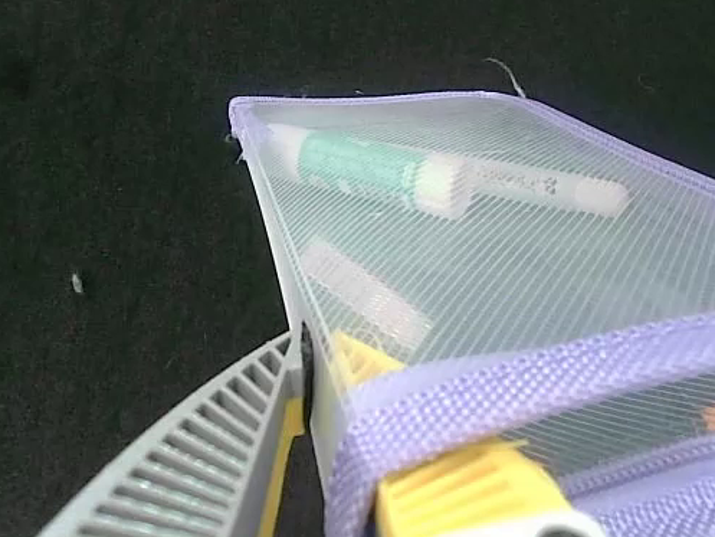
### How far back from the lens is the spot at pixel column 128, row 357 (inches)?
~10.5 in

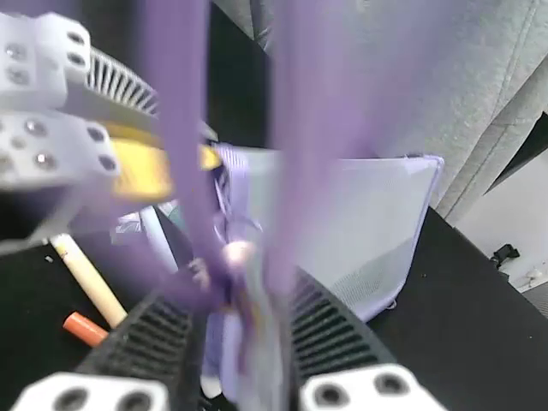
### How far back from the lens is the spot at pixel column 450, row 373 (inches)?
~12.4 in

